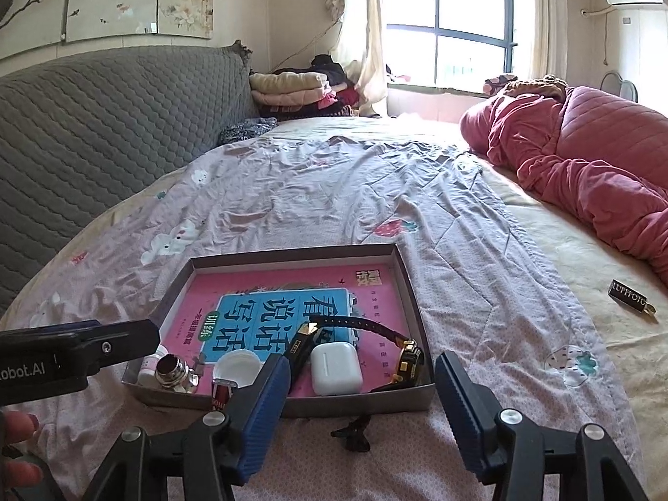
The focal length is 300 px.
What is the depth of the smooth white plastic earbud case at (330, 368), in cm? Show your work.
Real span ≈ 4.3 cm
Edges: (311, 371), (359, 366)
Span in pixels = √((359 − 311)² + (371 − 366)²) = 48 px
Distance = focal length × real span ÷ span in pixels = 300 × 4.3 ÷ 48 = 26.9 cm
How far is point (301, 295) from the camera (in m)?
0.369
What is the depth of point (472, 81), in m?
2.726
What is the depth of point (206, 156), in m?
0.868
